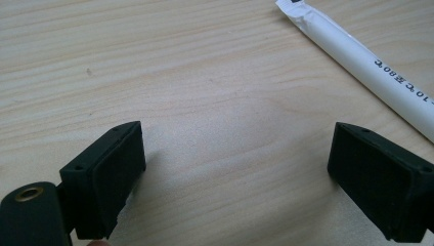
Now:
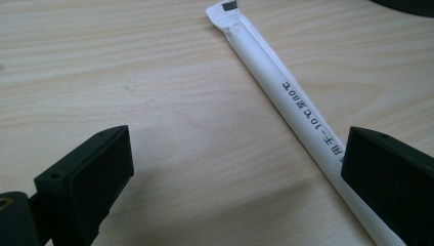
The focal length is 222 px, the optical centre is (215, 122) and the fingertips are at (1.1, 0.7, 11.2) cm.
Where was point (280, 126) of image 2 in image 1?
[375, 105]
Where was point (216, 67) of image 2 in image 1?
[294, 55]
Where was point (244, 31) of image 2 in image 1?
[319, 17]
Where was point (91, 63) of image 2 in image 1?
[172, 60]
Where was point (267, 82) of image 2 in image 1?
[354, 63]
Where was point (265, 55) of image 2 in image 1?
[345, 38]
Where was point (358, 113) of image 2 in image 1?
out of view
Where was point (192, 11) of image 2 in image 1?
[257, 7]
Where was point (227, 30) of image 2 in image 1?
[301, 18]
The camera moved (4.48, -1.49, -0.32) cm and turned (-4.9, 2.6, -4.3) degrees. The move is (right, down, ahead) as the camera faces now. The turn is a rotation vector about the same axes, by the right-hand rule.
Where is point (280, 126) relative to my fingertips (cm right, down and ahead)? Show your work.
Match in image 1: (375, 105)
Lens distortion: small
Without the rotation = (375, 105) rotated by (4.9, -2.6, 4.3) degrees = (363, 98)
Parallax in x = 363 − 280 = 83 px
Pixels from centre = 363 − 215 = 148 px
Depth = (focal length × move right − pixels from centre × move ahead) / parallax = (222 × 4.48 − 148 × (-0.32)) / 83 = (994.56 − (-47.36)) / 83 = 1041.92 / 83 = 12.6 cm
Right of the camera = (x − centre x) × depth / focal length = (280 − 215) × 12.6 / 222 = 3.7 cm
Down from the camera = (y − centre y) × depth / focal length = (126 − 122) × 12.6 / 222 = 0.2 cm
Offset = (right, down, depth) − fingertips = (3.7, 0.2, 12.6) − (1.1, 0.7, 11.2) = (2.6, -0.5, 1.4) cm
Between the fingers? maybe
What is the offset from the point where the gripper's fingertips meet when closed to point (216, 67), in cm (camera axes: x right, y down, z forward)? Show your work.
Match in image 1: (294, 55)
Lens distortion: small
Without the rotation = (294, 55) rotated by (4.9, -2.6, 4.3) degrees = (290, 41)
Parallax in x = 290 − 216 = 74 px
Pixels from centre = 290 − 215 = 75 px
Depth = (focal length × move right − pixels from centre × move ahead) / parallax = (222 × 4.48 − 75 × (-0.32)) / 74 = (994.56 − (-24)) / 74 = 1018.56 / 74 = 13.8 cm
Right of the camera = (x − centre x) × depth / focal length = (216 − 215) × 13.8 / 222 = 0.1 cm
Down from the camera = (y − centre y) × depth / focal length = (67 − 122) × 13.8 / 222 = -3.4 cm
Offset = (right, down, depth) − fingertips = (0.1, -3.4, 13.8) − (1.1, 0.7, 11.2) = (-1.0, -4.1, 2.6) cm
Between the fingers? no
